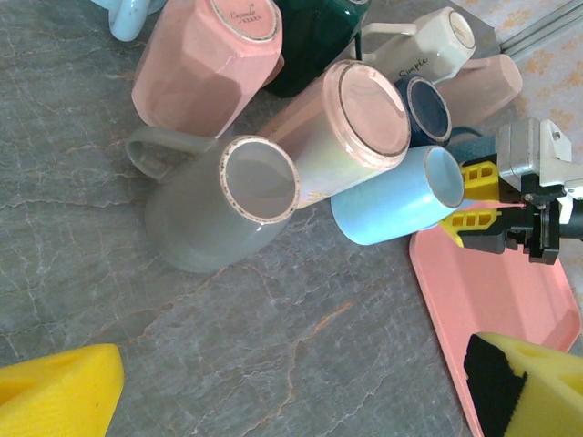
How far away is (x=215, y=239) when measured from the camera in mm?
208

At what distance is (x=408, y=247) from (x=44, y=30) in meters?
0.394

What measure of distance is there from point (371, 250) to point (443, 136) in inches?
5.39

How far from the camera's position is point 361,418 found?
32.5cm

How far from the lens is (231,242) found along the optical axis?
20.7 cm

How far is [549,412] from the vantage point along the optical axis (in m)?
0.065

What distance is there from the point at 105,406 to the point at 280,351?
22.1 centimetres

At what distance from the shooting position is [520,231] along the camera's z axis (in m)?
0.299

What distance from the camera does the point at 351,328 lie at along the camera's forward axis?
343 millimetres

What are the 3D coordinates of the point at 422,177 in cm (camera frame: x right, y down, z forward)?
(11.0, -3.4, 29.0)

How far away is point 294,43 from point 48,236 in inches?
9.37

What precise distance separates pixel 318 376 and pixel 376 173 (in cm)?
18.3

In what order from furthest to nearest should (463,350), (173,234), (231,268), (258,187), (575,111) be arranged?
1. (575,111)
2. (463,350)
3. (231,268)
4. (173,234)
5. (258,187)

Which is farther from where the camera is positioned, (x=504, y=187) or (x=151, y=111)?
(x=504, y=187)

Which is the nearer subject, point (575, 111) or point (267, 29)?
point (267, 29)

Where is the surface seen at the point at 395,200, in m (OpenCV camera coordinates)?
(0.094, -0.016, 0.310)

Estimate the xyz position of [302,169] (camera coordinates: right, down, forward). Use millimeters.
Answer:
(11, -36, 260)

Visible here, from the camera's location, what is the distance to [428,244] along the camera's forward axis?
436mm

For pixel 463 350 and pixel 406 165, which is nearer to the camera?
pixel 406 165

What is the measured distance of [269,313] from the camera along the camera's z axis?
0.979 ft

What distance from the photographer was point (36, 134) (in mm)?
235

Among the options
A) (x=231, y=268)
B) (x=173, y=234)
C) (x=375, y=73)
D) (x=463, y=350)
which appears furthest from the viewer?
(x=463, y=350)

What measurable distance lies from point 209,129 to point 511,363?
0.245 m
